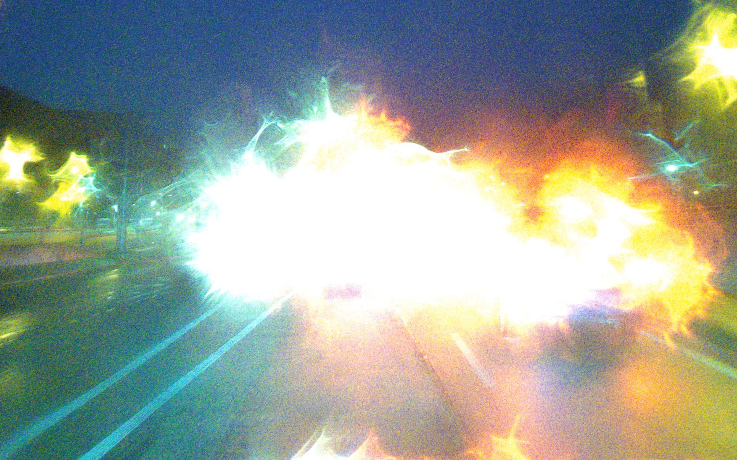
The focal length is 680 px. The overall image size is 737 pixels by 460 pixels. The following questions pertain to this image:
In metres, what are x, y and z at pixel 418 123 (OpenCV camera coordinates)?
(4.49, -9.20, 61.27)

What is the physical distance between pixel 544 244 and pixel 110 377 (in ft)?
16.4

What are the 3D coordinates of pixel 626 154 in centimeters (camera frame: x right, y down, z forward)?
(303, -84, 790)

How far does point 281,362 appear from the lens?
7.39 m

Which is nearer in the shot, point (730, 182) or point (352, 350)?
point (352, 350)

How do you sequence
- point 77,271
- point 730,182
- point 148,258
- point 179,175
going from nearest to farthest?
point 730,182
point 77,271
point 148,258
point 179,175

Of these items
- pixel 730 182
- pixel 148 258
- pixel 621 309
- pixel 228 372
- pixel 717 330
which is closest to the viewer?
pixel 228 372

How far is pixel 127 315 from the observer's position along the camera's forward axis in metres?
10.6

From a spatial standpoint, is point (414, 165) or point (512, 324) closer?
point (512, 324)

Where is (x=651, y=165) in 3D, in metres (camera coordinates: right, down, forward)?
(3.34, -0.73, 7.94)

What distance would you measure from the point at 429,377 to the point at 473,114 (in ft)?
183

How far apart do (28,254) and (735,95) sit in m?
35.1

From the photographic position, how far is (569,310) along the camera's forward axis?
805 cm

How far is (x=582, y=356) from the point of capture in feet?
25.6

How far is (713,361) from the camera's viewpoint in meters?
7.65

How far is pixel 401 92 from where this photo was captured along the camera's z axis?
2400 inches

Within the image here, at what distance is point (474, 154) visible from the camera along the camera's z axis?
61.2 m

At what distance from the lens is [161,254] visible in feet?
88.2

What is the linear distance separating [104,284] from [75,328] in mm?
6547

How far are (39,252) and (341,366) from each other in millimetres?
12538

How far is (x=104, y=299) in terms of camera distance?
12.9 m

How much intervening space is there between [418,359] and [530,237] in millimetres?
1949

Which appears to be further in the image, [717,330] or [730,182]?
[730,182]
